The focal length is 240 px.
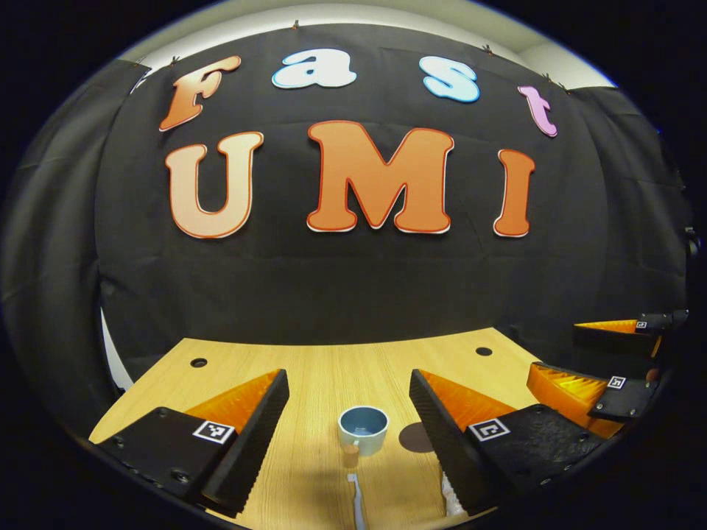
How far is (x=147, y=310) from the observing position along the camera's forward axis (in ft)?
1.77

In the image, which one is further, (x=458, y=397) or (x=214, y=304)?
(x=214, y=304)

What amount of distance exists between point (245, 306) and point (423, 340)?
50.3cm

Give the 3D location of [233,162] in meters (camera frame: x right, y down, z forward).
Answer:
(-0.305, -0.303, 0.497)

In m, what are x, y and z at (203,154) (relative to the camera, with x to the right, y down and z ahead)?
(-0.406, -0.346, 0.482)

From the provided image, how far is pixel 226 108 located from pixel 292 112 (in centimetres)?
20.8

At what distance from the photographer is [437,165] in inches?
21.72

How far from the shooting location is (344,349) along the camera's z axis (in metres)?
0.58

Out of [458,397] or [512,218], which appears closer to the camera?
[458,397]

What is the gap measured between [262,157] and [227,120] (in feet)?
0.64

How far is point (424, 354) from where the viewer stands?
0.54 meters

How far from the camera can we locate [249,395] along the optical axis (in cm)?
9.9

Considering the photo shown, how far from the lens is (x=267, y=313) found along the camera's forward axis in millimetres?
578

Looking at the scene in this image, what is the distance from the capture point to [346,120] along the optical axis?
0.51m

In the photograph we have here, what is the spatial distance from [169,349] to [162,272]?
0.997ft

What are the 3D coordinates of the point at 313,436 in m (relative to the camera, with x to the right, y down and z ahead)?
(-0.063, 0.317, 0.284)

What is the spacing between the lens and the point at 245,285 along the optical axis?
56.2cm

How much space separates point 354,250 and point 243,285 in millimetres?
304

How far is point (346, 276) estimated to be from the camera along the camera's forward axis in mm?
581

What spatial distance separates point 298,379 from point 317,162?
576 mm
